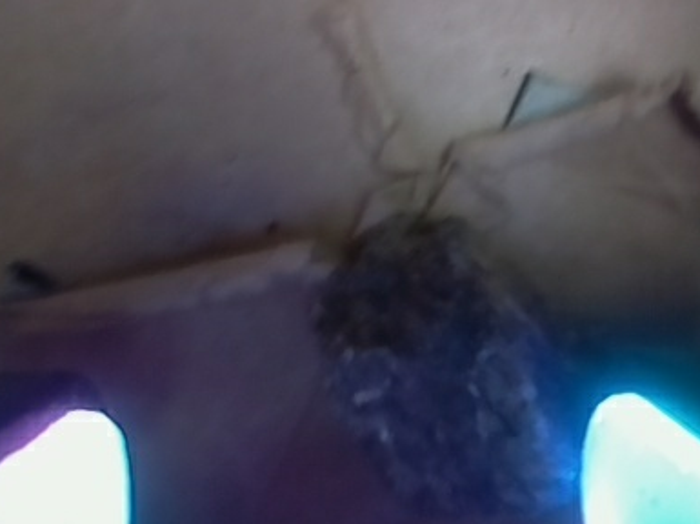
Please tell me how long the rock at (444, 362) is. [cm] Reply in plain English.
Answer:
The maximum extent of the rock at (444, 362) is roughly 3.9 centimetres.
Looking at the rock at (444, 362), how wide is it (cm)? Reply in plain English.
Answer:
For the rock at (444, 362), the width is 2.6 centimetres.
